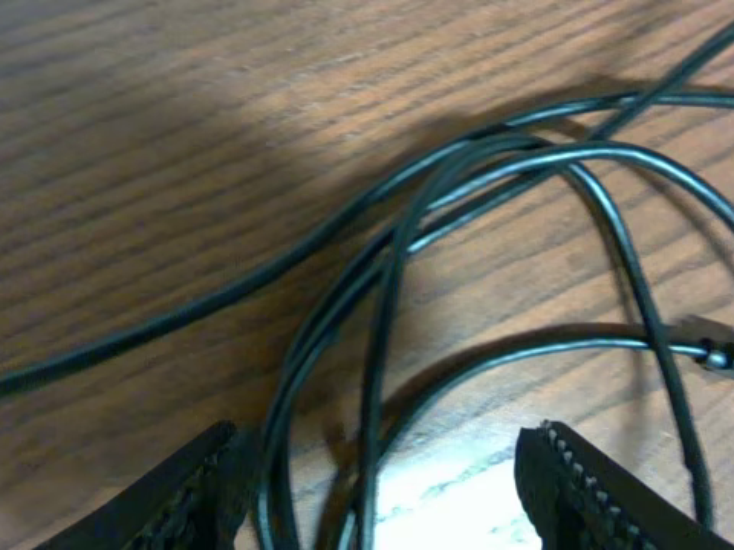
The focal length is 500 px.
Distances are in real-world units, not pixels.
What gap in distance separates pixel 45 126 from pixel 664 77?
0.169 metres

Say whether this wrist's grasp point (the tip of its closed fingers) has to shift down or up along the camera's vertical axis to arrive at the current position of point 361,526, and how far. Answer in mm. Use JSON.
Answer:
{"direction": "down", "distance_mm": 26}

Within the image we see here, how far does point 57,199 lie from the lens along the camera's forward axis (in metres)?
0.119

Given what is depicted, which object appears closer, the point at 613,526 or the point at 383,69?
the point at 613,526

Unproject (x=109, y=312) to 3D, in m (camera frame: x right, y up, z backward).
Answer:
(-0.060, -0.009, -0.119)

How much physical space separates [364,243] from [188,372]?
2.08 inches

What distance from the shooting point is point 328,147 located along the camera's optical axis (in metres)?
0.130

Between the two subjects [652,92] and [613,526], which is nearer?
[613,526]

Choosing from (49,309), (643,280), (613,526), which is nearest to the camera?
(613,526)

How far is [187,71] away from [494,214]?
0.288 ft

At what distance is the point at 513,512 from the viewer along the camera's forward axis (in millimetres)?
130

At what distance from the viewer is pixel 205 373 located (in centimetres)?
12.1

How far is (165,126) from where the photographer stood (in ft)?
0.407

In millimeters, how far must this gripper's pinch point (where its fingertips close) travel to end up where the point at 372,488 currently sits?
30

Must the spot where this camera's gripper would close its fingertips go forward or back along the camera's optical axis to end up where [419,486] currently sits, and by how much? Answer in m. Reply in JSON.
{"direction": "forward", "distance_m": 0.032}

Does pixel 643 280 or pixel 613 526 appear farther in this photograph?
pixel 643 280

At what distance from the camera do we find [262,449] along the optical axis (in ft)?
0.391

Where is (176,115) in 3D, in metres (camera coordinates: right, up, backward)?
(-0.047, 0.039, -0.125)

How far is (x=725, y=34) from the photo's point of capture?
0.150 m

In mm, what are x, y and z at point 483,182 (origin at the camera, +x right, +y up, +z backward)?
(31, 24, -130)

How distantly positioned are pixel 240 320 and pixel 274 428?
0.089ft

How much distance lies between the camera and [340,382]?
0.413 feet

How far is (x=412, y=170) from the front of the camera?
13.0 centimetres

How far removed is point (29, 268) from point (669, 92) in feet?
0.587

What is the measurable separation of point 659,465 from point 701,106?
0.361 feet

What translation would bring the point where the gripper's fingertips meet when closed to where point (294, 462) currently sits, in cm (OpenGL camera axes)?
(-2.2, -1.2, -2.8)

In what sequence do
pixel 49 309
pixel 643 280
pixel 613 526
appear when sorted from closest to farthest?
pixel 613 526 < pixel 49 309 < pixel 643 280
